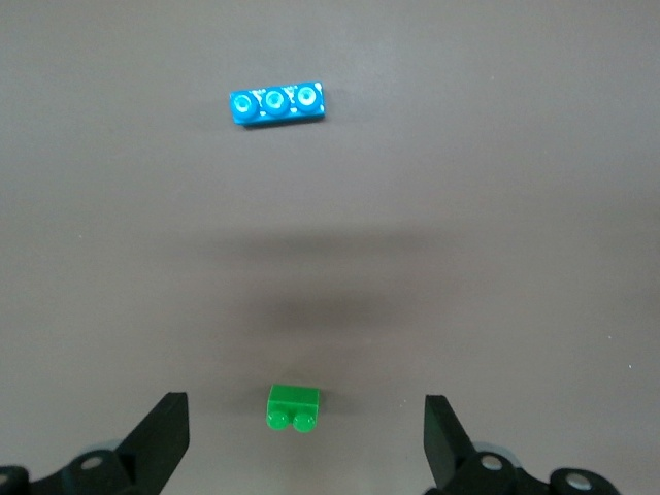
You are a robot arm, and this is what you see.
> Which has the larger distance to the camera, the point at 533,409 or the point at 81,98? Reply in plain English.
The point at 533,409, by depth.
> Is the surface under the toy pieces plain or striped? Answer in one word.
Plain
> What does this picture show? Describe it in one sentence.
Two toy bricks, one blue and one green, lie apart on a plain grey surface, with a black gripper's fingers reaching in from the bottom corners.
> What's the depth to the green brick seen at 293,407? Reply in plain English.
Roughly 48.8 centimetres from the viewpoint.
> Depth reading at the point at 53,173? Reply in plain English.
About 45.8 centimetres from the camera.
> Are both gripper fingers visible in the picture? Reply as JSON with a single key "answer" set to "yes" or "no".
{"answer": "yes"}
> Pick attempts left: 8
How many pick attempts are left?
8 pick attempts
